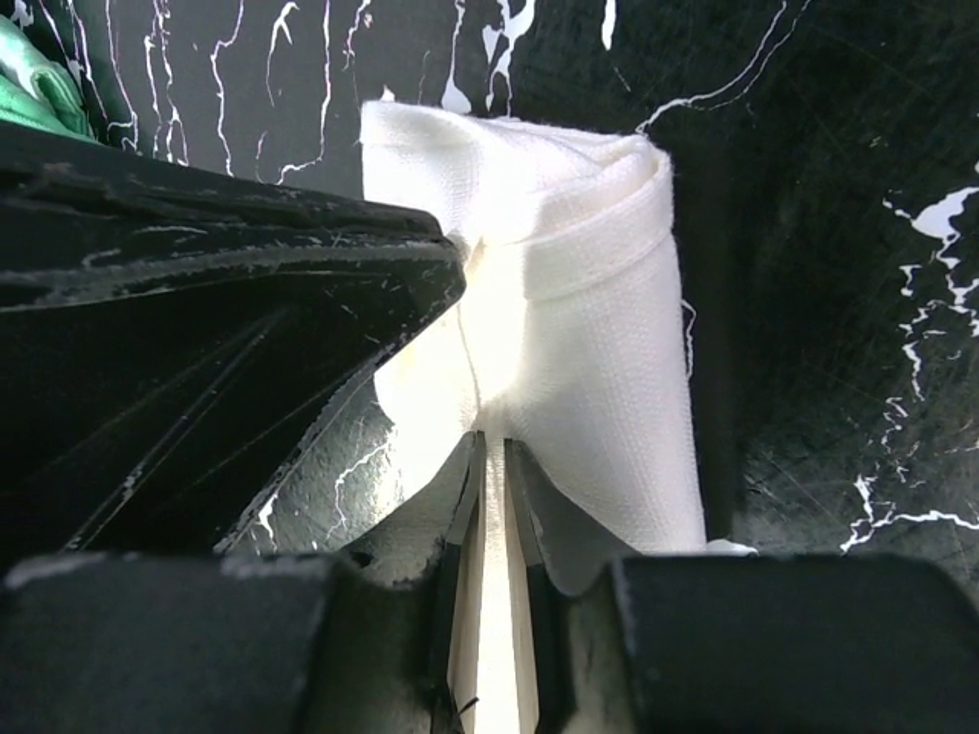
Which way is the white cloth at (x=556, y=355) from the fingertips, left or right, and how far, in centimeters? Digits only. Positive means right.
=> +1.3
